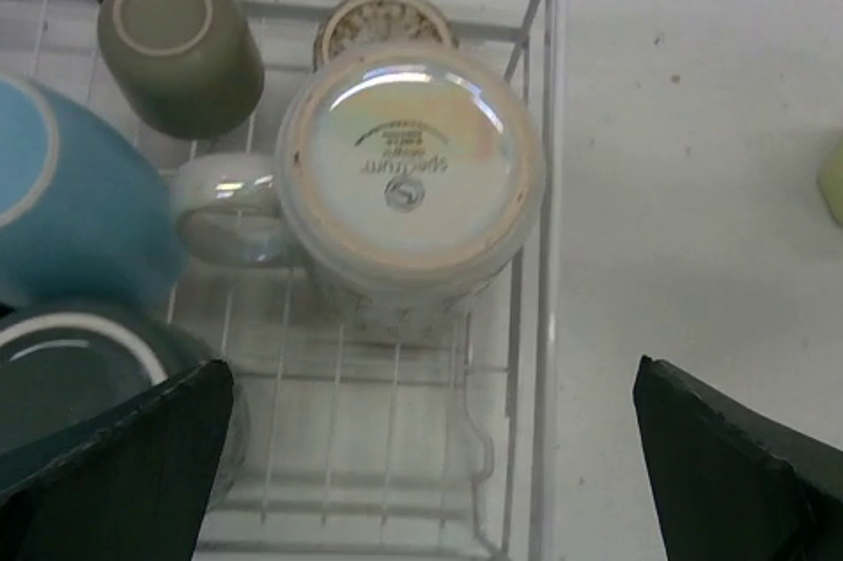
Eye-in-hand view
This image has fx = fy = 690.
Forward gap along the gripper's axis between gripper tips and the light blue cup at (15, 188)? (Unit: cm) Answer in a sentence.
The remaining forward travel before the fingers are even with the light blue cup at (15, 188) is 8.7cm.
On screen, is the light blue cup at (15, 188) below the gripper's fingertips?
No.
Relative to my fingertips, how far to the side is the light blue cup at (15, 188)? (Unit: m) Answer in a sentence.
I need to move sideways to line up with the light blue cup at (15, 188), and the move is 0.130m to the left.
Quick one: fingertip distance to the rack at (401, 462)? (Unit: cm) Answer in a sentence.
The distance separating the rack at (401, 462) from the fingertips is 21.3cm.
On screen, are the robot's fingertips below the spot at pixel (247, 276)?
Yes.
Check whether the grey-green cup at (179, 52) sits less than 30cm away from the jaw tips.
yes
